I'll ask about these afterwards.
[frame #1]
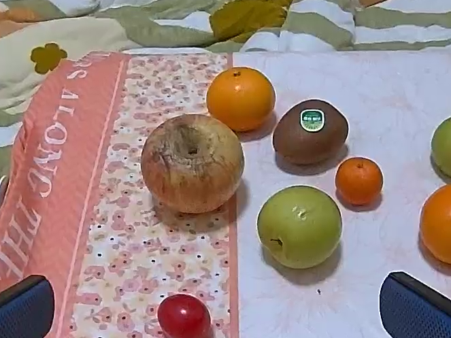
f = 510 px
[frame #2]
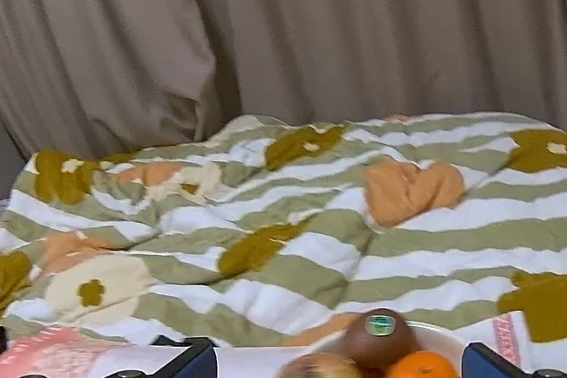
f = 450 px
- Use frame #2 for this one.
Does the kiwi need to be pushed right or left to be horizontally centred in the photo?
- left
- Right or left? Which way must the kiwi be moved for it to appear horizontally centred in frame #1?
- left
